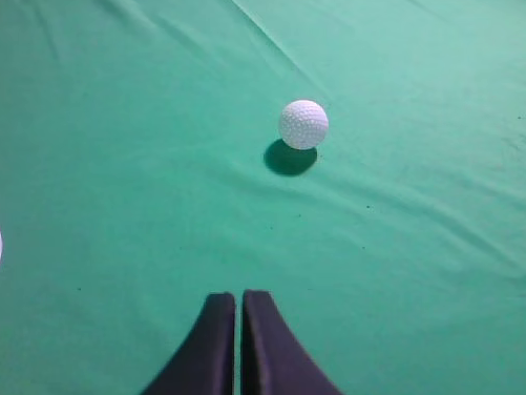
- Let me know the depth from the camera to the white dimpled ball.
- The camera is separated from the white dimpled ball by 40.0 cm.
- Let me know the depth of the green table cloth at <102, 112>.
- The distance between the lens and the green table cloth at <102, 112> is 45.3 cm.
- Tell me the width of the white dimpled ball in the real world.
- From the image, the width of the white dimpled ball is estimated at 3.8 cm.
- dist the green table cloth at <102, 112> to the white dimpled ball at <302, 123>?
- From the green table cloth at <102, 112> to the white dimpled ball at <302, 123> it is 17.7 cm.
